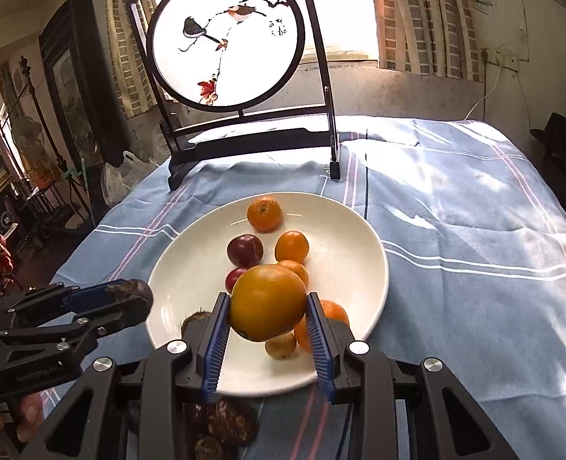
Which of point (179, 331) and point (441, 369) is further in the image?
point (179, 331)

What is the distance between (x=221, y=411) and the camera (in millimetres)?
146

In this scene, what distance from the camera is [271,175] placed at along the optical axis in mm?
469

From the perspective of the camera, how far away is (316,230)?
0.310 m

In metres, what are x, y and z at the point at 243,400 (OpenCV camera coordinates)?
(-0.031, 0.141, 0.174)

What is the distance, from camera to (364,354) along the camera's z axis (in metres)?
0.074

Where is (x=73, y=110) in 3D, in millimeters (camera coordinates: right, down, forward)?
(-1377, -815, 1119)

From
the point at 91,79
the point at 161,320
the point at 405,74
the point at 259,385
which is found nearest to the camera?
the point at 259,385

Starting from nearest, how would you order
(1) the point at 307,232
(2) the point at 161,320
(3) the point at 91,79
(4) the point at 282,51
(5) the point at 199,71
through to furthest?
(2) the point at 161,320, (1) the point at 307,232, (4) the point at 282,51, (5) the point at 199,71, (3) the point at 91,79

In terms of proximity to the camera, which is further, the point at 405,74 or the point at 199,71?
the point at 405,74

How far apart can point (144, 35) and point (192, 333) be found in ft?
1.862

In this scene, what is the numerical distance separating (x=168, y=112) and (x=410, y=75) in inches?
37.63

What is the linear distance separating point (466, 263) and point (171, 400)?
1.003 ft

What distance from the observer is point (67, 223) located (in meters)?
1.961

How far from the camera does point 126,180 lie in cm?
112.9

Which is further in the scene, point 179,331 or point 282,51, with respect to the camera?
point 282,51

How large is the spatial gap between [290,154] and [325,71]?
19.8 centimetres

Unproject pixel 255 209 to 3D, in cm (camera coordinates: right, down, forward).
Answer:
(-3.4, -2.5, 31.8)

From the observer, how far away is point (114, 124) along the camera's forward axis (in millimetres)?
1242

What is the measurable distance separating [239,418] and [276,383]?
4.0cm

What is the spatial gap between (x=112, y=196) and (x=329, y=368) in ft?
4.477

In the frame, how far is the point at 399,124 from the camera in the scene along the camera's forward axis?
1.813 feet

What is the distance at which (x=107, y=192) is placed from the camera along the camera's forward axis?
1.075 m
